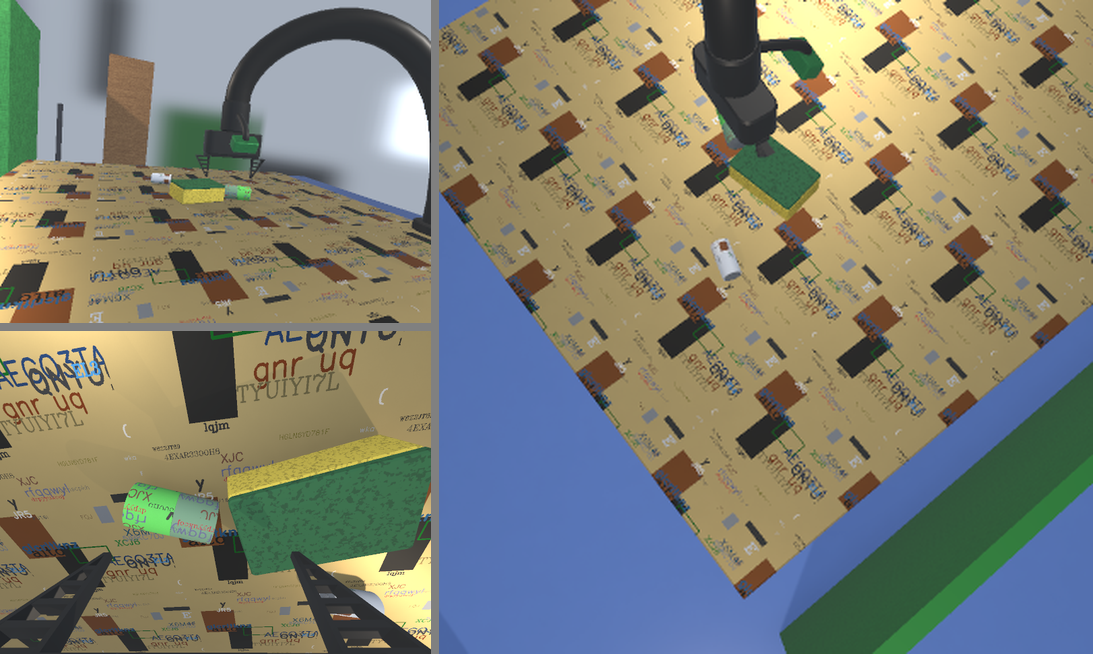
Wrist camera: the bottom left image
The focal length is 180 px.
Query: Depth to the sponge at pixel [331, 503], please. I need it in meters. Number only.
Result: 0.103
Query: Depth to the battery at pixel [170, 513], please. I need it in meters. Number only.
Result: 0.118
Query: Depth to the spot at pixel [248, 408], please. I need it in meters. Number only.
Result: 0.114
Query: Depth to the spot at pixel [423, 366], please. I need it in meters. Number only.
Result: 0.101
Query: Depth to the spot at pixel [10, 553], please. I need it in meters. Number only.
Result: 0.185
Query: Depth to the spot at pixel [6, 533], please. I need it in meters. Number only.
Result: 0.172
